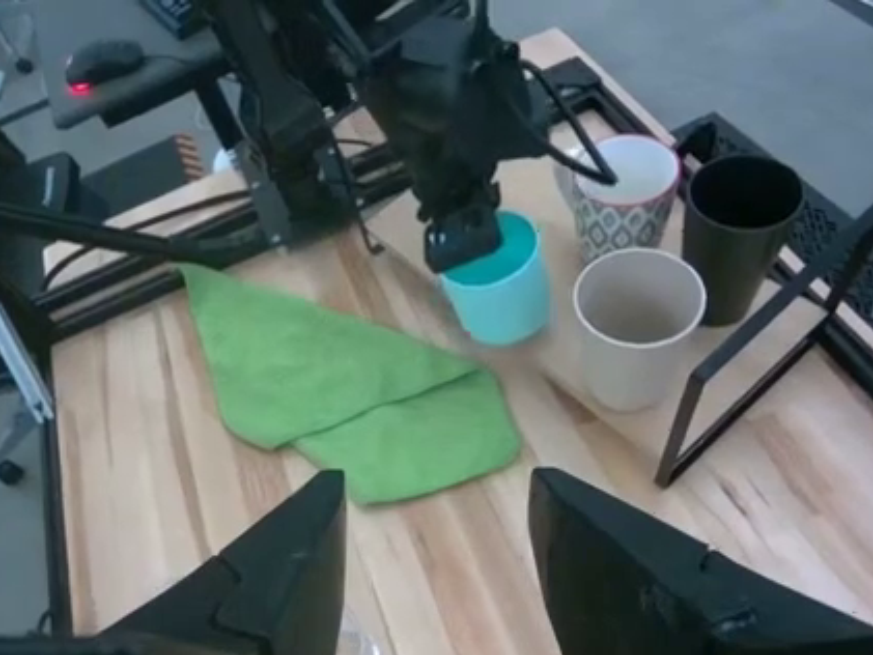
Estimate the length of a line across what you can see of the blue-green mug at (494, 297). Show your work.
Physical size ≈ 9.6 cm
Endpoints: (465, 329), (543, 246)
Size in pixels = √((543 − 465)² + (329 − 246)²) = 114 px
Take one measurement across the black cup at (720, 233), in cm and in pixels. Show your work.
Physical size ≈ 7.2 cm
Endpoints: (684, 215), (773, 260)
Size in pixels = √((773 − 684)² + (260 − 215)²) = 100 px
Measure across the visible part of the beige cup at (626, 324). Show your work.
Physical size ≈ 8.1 cm
Endpoints: (574, 300), (681, 350)
Size in pixels = √((681 − 574)² + (350 − 300)²) = 118 px
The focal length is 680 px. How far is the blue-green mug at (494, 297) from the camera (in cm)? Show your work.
Depth = focal length × physical size ÷ size in pixels = 680 × 9.6 ÷ 114 = 57.3 cm
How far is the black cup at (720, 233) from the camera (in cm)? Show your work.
Depth = focal length × physical size ÷ size in pixels = 680 × 7.2 ÷ 100 = 49.0 cm
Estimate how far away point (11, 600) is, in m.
1.66
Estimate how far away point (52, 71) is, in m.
1.06
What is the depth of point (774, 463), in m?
0.55
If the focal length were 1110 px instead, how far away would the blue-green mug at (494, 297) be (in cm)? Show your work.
Depth = focal length × physical size ÷ size in pixels = 1110 × 9.6 ÷ 114 = 93.5 cm
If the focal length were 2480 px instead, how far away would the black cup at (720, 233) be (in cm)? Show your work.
Depth = focal length × physical size ÷ size in pixels = 2480 × 7.2 ÷ 100 = 178.6 cm
